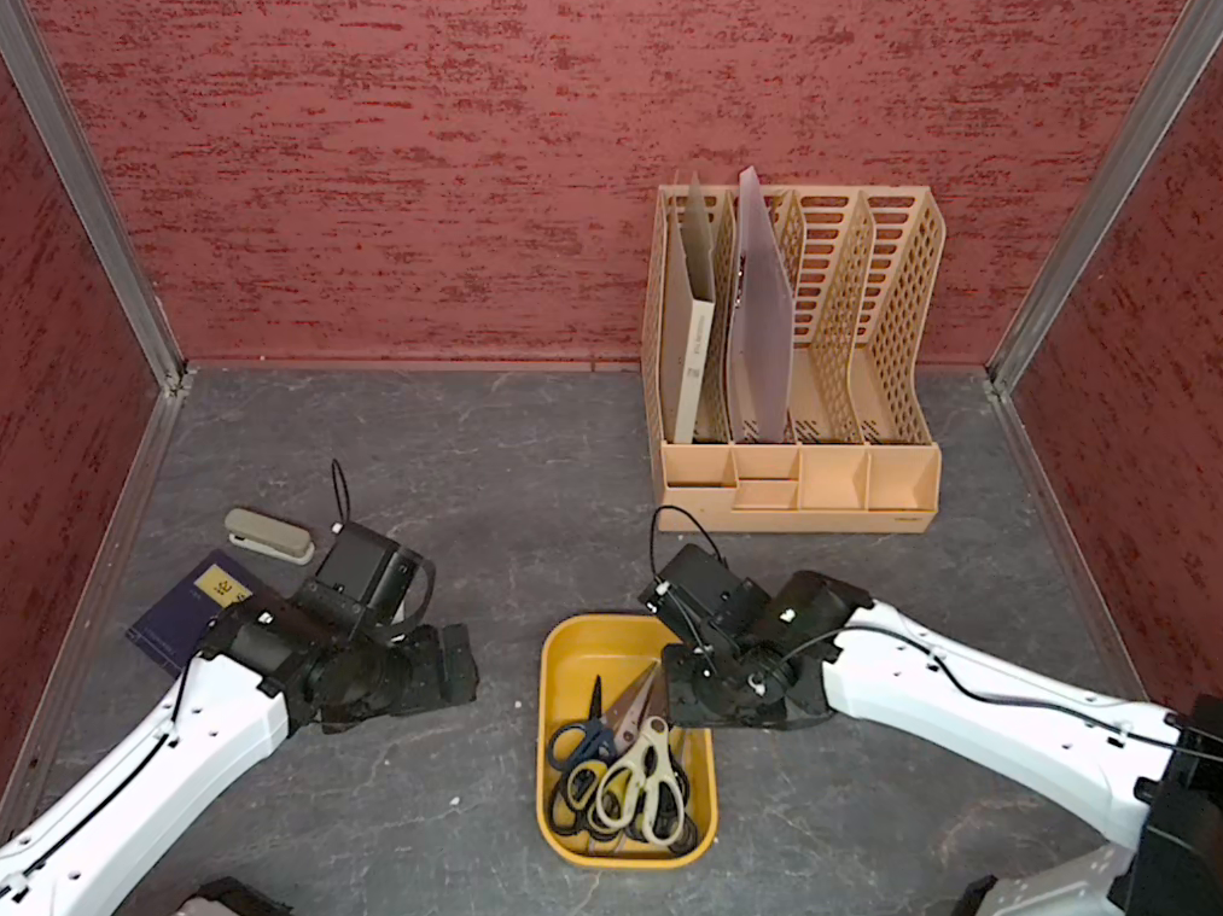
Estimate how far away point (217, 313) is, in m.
1.204
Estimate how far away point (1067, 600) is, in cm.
101.7
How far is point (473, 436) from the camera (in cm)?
116.4
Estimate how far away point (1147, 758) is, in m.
0.444
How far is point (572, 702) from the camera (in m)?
0.916
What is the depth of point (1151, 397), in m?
0.984
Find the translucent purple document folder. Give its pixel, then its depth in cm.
(762, 394), 119.1 cm
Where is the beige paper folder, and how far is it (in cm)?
(689, 292), 87.7 cm
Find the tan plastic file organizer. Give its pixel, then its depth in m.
(797, 338), 1.237 m
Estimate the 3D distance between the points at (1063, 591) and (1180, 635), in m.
0.119
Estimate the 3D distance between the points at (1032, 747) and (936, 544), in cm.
62.0
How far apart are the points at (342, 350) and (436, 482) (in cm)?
28.2
